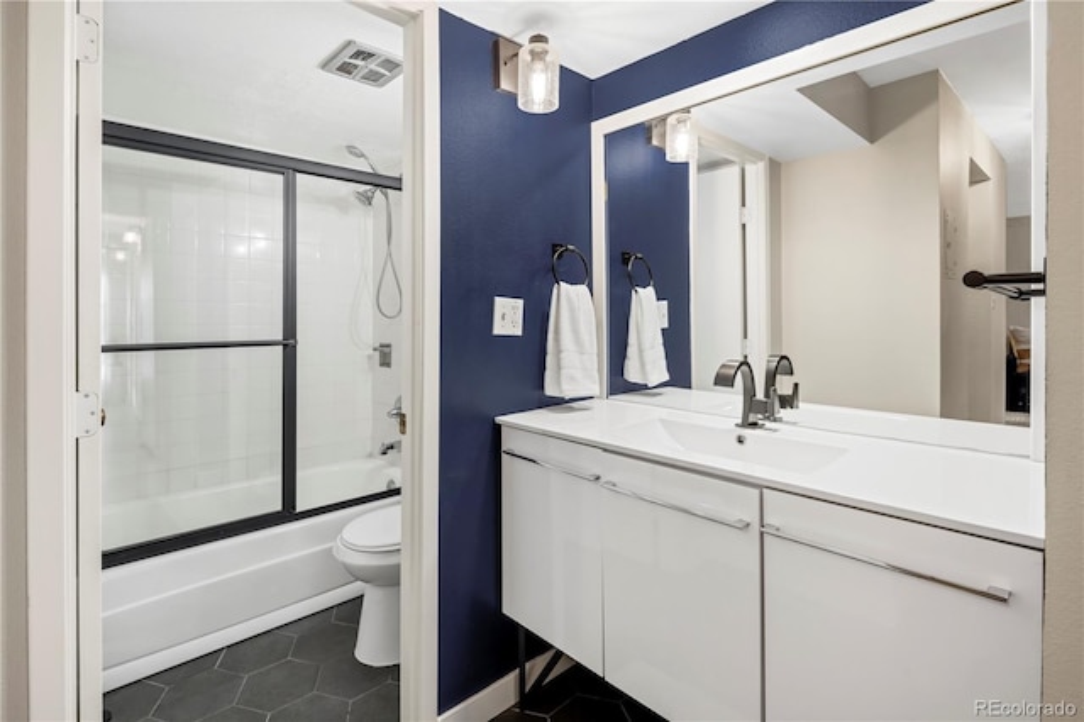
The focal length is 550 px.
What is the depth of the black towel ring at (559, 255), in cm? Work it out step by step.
Opposite edges: (556, 243), (556, 284)
Physical span ≈ 14.6 cm
Span in pixels = 284 − 243 = 41 px
Depth = focal length × physical span ÷ span in pixels = 550 × 14.6 ÷ 41 = 195.9 cm
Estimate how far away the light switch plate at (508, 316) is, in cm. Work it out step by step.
Opposite edges: (508, 297), (508, 336)
Physical span ≈ 13.1 cm
Span in pixels = 336 − 297 = 39 px
Depth = focal length × physical span ÷ span in pixels = 550 × 13.1 ÷ 39 = 184.7 cm
